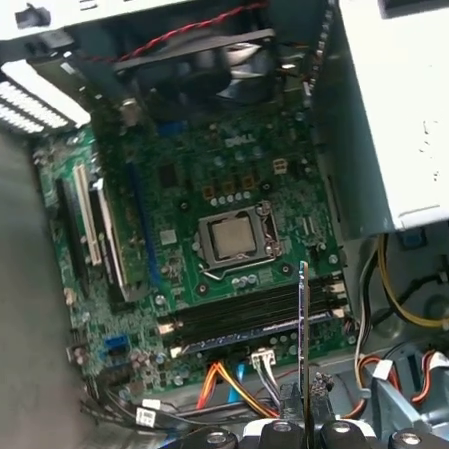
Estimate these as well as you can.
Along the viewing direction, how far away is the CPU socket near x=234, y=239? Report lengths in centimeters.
~34.6 centimeters.
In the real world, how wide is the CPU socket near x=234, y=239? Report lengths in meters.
~0.068 meters.
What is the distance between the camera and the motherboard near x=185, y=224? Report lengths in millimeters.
~351 millimeters.
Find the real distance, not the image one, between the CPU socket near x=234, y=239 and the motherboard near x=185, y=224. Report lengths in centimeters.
~4.6 centimeters.
